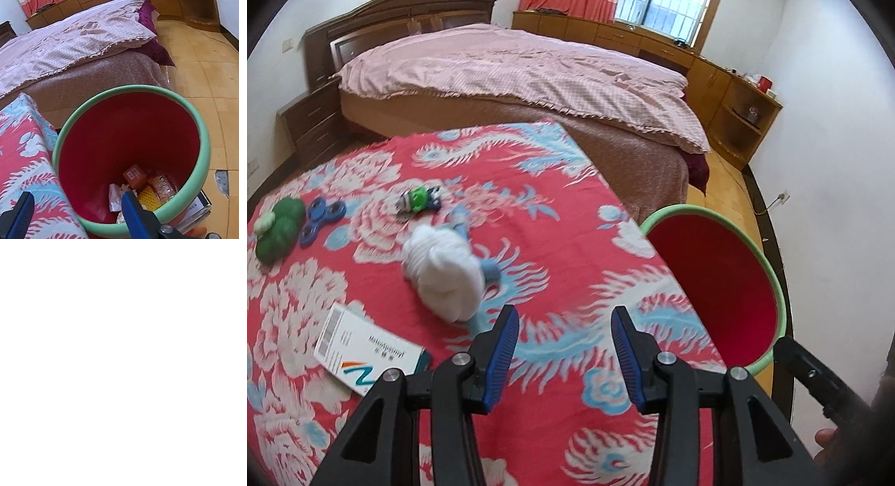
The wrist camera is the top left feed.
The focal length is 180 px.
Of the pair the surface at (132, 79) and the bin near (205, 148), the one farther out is the surface at (132, 79).
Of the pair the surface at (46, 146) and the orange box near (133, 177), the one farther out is the orange box near (133, 177).
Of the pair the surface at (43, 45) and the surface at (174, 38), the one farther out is the surface at (174, 38).
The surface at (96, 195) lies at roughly 358 millimeters from the camera.
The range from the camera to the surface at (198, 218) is 341 millimeters.
